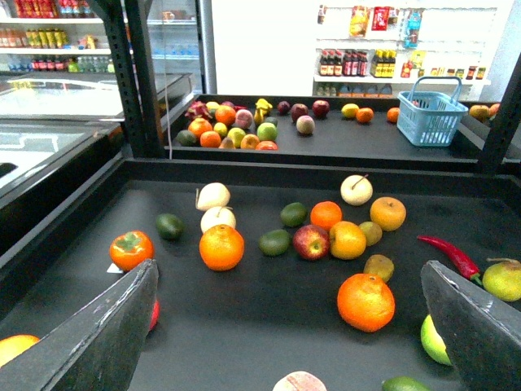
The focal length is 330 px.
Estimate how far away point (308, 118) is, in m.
1.539
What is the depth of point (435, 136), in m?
1.471
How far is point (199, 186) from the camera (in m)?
1.054
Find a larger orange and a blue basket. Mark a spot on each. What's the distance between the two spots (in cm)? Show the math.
Larger orange: at (225, 114), depth ≈ 162.7 cm
Blue basket: at (429, 124), depth ≈ 143.9 cm
Gap in the image plane ≈ 93.7 cm
Depth gap = 162.7 - 143.9 = 18.8 cm
Distance = √(gap in the image plane² + depth gap²) = √(93.7² + 18.8²) = 95.6 cm
